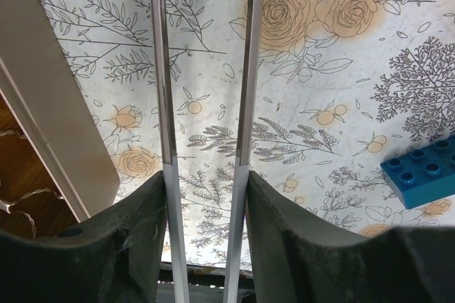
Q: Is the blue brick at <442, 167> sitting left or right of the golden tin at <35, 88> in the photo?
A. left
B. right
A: B
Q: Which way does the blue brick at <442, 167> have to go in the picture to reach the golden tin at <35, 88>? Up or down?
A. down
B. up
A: B
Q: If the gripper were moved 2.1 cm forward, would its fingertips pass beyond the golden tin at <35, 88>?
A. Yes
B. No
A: B
